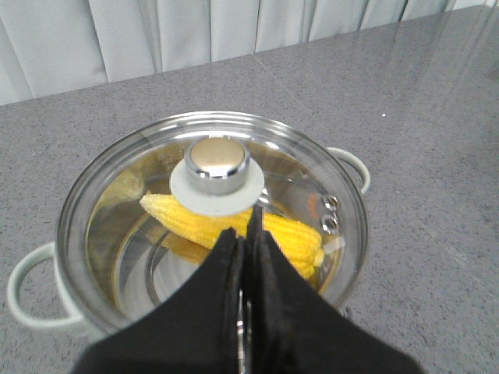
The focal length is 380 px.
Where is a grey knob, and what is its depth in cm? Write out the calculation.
Pixel: (217, 161)
Opposite edges: (186, 165), (247, 165)
Apparent size = 247 − 186 = 61 px
Actual size ≈ 4.1 cm
Distance = focal length × actual size ÷ apparent size = 380 × 4.1 ÷ 61 = 25.5 cm
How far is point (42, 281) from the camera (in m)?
0.397
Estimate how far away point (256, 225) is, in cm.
11.8
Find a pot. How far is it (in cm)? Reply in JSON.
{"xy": [118, 268], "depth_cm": 33.6}
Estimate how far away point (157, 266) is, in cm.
37.3
